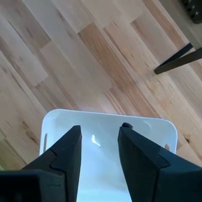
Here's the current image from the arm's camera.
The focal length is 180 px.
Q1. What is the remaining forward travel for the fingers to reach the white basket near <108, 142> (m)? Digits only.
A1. 0.195

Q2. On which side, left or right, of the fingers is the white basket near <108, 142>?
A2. right

